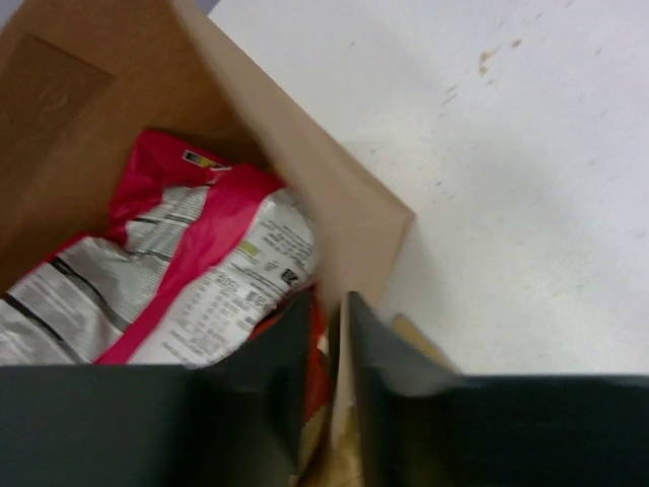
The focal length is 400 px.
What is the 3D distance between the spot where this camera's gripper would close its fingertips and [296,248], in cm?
8.2

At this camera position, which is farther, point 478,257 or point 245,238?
point 478,257

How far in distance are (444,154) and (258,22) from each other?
0.904ft

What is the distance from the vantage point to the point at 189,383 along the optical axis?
4.4 centimetres

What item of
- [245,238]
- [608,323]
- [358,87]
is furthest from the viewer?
[358,87]

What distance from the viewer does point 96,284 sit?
0.806 feet

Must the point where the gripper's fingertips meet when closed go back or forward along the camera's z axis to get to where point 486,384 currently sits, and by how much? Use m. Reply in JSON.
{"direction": "back", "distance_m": 0.108}

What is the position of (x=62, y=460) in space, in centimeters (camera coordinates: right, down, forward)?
(-2.0, 1.6, 2.9)

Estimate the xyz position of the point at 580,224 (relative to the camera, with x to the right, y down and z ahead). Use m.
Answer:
(0.227, -0.023, 0.362)

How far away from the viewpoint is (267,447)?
90 mm

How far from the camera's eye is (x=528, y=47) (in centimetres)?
37.9

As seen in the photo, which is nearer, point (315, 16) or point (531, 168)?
point (531, 168)

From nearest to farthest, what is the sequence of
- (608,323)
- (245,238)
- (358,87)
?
(245,238), (608,323), (358,87)

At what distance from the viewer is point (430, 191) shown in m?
0.405

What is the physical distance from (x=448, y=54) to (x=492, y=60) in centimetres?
4.3

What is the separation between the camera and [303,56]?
0.452 meters

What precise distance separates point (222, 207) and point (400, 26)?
0.310 m

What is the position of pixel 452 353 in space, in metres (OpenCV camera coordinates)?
(0.119, 0.103, 0.394)

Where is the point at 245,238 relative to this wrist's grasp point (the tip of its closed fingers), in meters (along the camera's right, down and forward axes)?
(-0.047, -0.024, 0.074)

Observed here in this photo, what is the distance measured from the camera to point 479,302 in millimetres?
388

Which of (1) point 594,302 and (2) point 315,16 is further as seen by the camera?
(2) point 315,16

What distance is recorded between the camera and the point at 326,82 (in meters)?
0.442

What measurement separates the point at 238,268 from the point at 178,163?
0.303 ft

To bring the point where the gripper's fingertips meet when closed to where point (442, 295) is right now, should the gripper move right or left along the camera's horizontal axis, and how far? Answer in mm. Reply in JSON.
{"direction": "right", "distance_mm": 111}

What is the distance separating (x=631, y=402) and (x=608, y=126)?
1.363 feet

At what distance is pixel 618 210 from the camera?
353mm

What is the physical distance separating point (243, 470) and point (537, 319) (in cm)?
36.6
